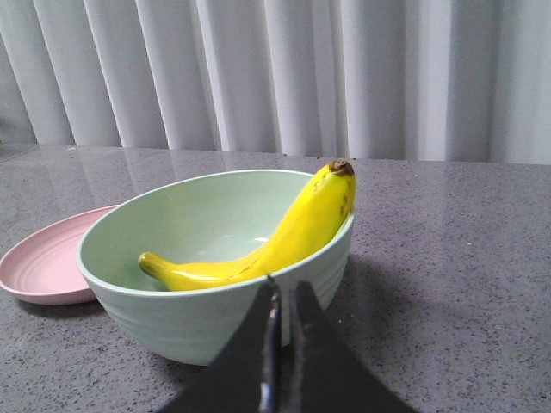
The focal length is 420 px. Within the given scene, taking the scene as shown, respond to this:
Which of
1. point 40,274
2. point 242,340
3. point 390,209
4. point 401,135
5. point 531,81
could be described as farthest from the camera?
point 401,135

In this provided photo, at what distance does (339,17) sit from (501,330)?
20.00 inches

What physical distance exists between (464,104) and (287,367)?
0.60m

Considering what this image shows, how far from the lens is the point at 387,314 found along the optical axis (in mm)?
334

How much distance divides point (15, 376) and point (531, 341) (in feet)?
1.22

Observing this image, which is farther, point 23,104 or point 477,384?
point 23,104

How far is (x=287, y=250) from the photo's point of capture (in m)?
0.30

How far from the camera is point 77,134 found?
38.26 inches

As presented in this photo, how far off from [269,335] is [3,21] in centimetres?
107.9

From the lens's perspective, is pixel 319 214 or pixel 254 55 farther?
pixel 254 55

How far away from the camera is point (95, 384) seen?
0.30 metres

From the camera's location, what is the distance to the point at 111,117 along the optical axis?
92.7 centimetres

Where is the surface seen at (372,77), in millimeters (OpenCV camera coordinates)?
(145, -188, 657)

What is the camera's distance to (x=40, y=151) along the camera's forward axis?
105.5 centimetres

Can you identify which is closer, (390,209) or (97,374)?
(97,374)

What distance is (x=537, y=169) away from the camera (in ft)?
1.88

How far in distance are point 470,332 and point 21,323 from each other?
1.228ft

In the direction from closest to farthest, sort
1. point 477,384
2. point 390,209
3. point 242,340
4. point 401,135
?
1. point 242,340
2. point 477,384
3. point 390,209
4. point 401,135

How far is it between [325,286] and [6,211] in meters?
0.61

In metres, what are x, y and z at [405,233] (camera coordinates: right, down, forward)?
(0.135, 0.038, 0.452)

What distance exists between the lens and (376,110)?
0.68 metres

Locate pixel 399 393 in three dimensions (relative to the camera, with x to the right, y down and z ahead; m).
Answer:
(0.075, 0.122, 0.265)

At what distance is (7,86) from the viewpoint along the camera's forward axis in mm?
1052
